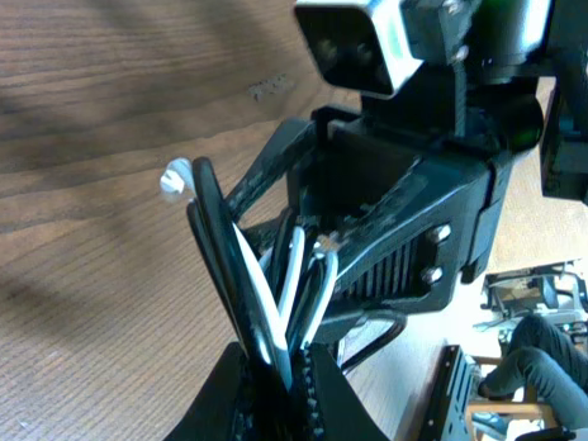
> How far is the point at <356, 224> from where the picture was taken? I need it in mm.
143
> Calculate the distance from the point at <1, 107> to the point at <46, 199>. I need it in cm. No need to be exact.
5
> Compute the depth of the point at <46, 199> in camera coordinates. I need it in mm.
223
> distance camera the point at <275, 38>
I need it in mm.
461
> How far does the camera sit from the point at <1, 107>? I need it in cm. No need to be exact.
22
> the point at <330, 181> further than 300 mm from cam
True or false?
False.
